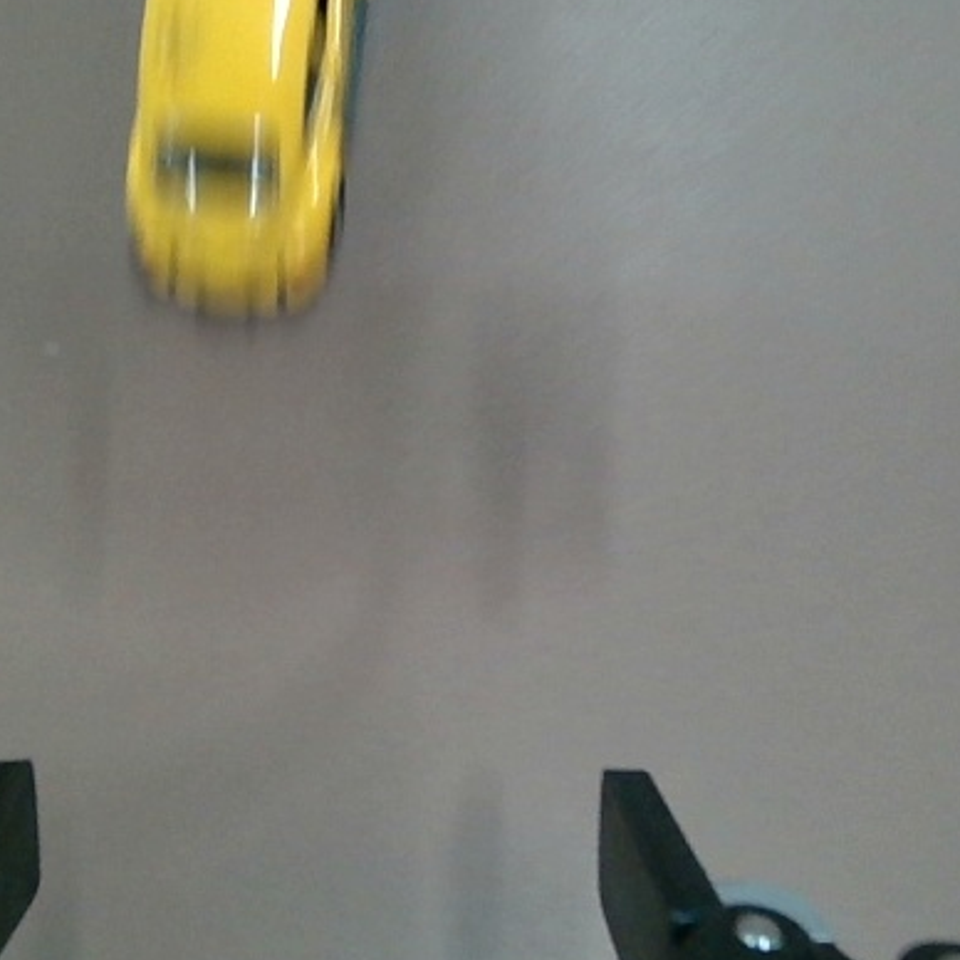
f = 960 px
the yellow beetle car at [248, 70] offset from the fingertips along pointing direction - 3 centimeters
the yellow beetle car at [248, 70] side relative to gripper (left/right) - left
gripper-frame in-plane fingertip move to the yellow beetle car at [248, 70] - left by 2 centimeters and up by 13 centimeters
